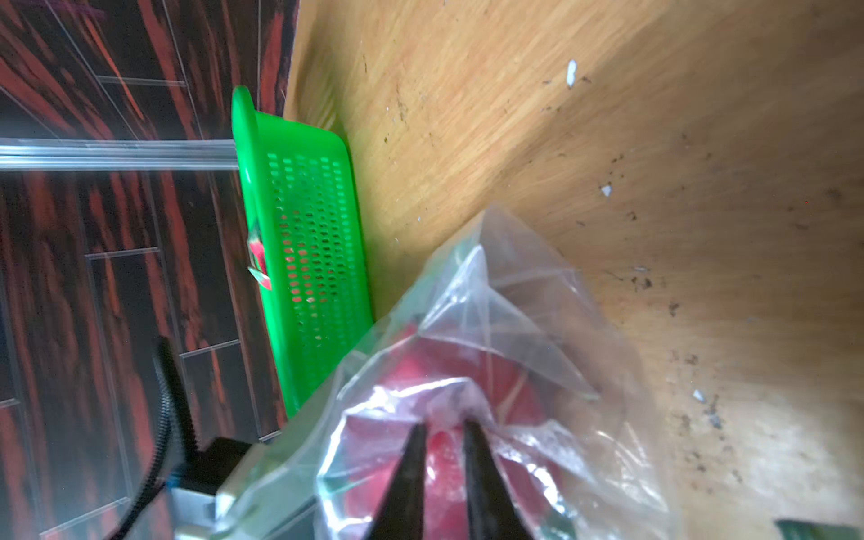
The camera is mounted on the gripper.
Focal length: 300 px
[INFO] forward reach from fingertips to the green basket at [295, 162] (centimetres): 23.1
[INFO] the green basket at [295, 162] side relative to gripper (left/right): left
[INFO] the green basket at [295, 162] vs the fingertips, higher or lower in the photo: higher
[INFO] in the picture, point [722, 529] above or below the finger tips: below
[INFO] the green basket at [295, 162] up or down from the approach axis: up
